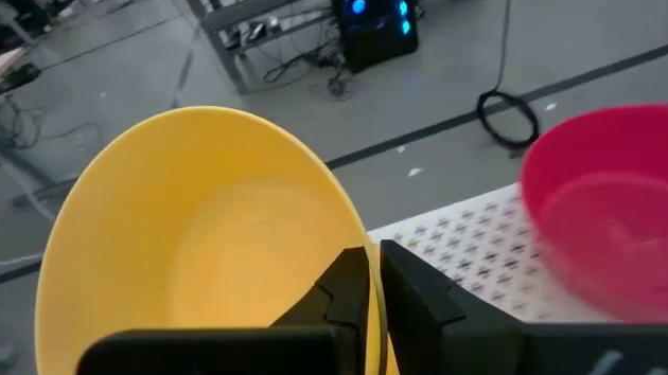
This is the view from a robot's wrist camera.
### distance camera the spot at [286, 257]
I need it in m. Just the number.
0.13

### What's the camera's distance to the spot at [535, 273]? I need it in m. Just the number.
0.19

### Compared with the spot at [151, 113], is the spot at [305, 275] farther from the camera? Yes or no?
No.

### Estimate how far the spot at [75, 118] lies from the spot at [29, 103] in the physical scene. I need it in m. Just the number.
0.78

